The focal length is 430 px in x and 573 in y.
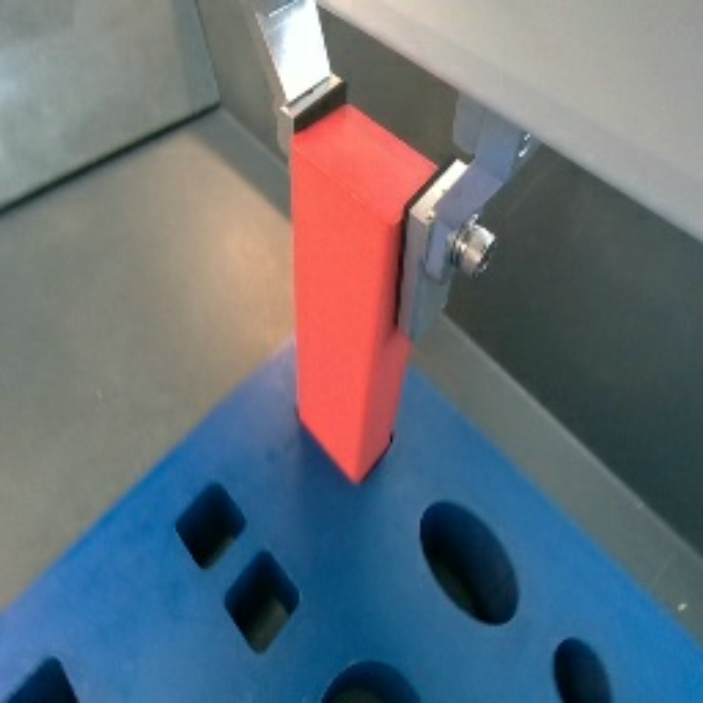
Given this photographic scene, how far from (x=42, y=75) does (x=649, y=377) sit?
0.46 meters

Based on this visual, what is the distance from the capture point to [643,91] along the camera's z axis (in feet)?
0.20

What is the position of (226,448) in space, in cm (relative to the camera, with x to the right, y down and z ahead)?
(-5.3, 3.3, 19.5)

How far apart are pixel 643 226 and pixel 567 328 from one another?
0.06 meters

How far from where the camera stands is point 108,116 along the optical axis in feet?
1.20

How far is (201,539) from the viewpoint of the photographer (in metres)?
0.20

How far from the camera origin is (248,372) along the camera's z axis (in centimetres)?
27.4

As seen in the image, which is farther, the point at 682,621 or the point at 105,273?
the point at 105,273

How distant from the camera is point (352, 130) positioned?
0.12m

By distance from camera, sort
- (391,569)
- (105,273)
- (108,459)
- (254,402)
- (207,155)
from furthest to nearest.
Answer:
1. (207,155)
2. (105,273)
3. (108,459)
4. (254,402)
5. (391,569)

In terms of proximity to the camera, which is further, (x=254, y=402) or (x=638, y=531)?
(x=638, y=531)

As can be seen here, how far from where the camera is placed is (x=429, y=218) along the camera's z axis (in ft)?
0.34

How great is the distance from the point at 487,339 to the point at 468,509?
12.5cm

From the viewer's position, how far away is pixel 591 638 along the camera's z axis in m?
0.17

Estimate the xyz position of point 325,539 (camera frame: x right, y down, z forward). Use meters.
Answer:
(-0.008, 0.059, 0.178)

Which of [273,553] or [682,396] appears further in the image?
[682,396]

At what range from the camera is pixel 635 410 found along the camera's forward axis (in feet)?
0.78

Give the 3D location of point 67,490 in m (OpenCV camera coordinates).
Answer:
(-0.150, 0.056, 0.230)

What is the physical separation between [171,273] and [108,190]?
0.320ft

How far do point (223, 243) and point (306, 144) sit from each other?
0.738ft

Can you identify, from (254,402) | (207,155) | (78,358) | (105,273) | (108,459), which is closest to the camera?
(254,402)

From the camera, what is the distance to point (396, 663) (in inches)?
6.18

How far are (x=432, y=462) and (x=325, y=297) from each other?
9.0 cm
